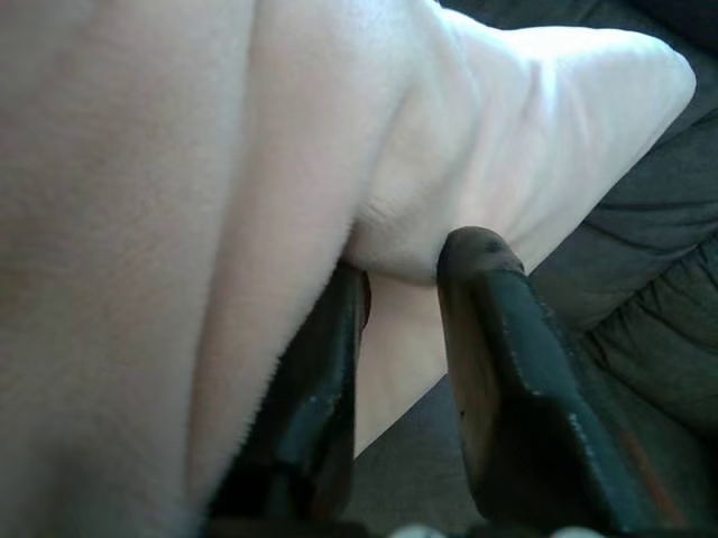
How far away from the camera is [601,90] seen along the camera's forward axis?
0.495 ft

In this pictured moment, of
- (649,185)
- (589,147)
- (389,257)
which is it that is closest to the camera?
(389,257)

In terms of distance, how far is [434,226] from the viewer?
8.3cm

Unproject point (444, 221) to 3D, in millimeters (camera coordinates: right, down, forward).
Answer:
(16, -7, 86)

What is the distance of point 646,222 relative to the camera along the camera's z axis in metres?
0.49

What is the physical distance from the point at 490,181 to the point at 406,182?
0.04 metres

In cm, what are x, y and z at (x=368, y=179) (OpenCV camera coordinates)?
(0.1, -1.1, 6.4)

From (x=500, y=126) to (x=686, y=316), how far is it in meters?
0.54

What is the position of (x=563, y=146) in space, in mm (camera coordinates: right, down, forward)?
(58, -33, 131)

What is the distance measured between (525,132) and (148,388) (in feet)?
0.34

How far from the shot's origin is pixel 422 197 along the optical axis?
0.247 ft

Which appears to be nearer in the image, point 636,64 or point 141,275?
point 141,275

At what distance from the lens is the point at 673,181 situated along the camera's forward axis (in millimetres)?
461

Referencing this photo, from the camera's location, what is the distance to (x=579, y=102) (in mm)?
139

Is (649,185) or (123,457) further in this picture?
(649,185)

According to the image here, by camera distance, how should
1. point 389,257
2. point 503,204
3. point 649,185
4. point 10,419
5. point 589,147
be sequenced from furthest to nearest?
point 649,185, point 589,147, point 503,204, point 389,257, point 10,419

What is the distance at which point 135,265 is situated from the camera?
0.06 metres

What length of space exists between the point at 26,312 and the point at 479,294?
0.06 meters

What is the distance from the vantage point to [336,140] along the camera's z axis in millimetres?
59

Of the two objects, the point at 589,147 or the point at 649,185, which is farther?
the point at 649,185

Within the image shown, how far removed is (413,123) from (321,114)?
17 millimetres

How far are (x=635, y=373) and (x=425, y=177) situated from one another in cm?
60.8

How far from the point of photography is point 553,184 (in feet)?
0.43
